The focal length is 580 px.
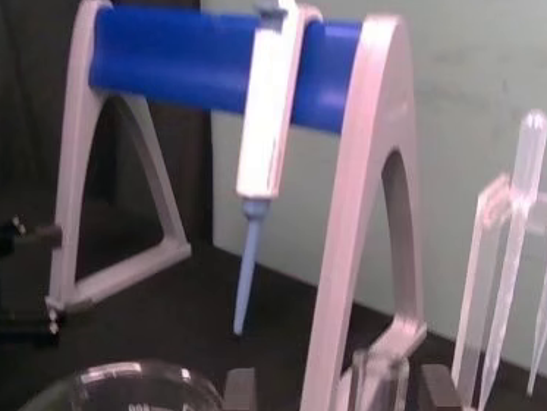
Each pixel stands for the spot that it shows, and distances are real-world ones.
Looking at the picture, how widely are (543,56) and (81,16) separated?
1.662 feet

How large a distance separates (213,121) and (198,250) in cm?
43.0

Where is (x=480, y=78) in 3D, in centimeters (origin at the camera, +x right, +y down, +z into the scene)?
(26.1, -16.0, 71.6)

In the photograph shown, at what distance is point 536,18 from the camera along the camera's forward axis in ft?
2.136

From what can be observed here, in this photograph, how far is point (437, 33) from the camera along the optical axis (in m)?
0.731

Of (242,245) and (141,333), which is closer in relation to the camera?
(141,333)

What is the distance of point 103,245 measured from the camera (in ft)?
2.232

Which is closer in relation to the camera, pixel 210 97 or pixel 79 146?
pixel 210 97

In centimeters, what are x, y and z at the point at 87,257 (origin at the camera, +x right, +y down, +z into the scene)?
(-20.9, 5.9, 65.8)

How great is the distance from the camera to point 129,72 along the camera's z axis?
1.554ft

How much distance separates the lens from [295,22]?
1.150 feet

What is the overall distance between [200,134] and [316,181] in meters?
0.242

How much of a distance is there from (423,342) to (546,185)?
1.065 ft

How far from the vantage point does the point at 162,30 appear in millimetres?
447

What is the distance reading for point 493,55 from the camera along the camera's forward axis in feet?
2.283

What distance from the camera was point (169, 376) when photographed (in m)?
0.288

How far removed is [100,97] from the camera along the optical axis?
519mm

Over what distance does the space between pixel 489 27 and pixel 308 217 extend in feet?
1.409

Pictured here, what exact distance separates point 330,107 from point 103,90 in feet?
0.802

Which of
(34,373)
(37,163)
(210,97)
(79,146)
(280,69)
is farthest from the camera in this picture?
(37,163)

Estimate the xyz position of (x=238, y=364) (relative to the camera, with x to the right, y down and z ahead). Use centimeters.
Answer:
(-2.9, 13.3, 48.5)

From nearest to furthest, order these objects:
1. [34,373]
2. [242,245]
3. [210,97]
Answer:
[210,97], [34,373], [242,245]

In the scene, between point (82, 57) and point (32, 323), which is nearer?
point (32, 323)
